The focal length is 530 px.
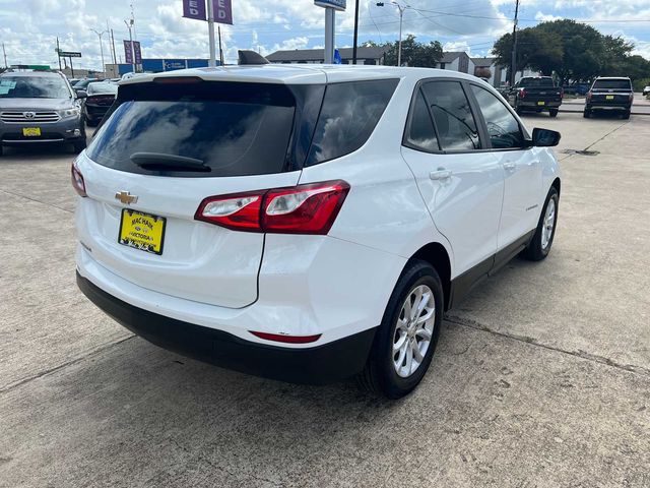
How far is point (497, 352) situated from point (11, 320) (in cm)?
330

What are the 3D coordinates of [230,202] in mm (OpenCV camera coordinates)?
(-374, -162, 2100)

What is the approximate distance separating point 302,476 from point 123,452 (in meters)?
0.84

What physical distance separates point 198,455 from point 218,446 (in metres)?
0.10

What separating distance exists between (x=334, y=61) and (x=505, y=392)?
20.8 m

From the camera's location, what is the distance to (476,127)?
3.50 m

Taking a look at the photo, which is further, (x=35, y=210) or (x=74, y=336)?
(x=35, y=210)

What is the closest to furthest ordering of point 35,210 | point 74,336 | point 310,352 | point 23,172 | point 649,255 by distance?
1. point 310,352
2. point 74,336
3. point 649,255
4. point 35,210
5. point 23,172

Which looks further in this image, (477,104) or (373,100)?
(477,104)

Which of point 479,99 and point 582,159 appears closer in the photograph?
point 479,99

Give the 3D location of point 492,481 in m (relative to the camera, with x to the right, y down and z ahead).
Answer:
(0.71, 1.00, 2.26)

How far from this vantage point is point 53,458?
241 cm

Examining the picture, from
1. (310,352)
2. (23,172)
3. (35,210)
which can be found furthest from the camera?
(23,172)

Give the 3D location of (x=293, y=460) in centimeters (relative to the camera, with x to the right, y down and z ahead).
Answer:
(-14, 97, 241)

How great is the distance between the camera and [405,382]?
2.78 meters

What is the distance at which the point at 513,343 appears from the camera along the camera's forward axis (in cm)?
346

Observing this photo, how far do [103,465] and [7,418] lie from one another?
71cm

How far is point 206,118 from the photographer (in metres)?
2.35

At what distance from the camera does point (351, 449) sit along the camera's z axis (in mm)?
2467

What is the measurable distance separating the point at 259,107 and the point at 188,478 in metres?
1.62

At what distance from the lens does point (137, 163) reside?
241 centimetres

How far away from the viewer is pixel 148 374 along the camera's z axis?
310 cm

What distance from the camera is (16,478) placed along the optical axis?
7.53 feet
